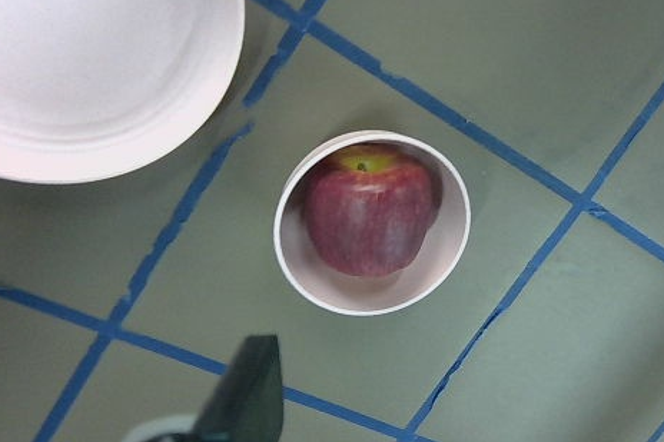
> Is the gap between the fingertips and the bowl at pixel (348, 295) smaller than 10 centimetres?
No
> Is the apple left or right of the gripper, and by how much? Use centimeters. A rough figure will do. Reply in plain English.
Roughly 5 centimetres left.
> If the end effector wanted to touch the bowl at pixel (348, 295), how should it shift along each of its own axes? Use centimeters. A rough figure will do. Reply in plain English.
It's 7 centimetres left, 8 centimetres down and 25 centimetres forward.
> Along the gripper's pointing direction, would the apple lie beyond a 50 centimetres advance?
No
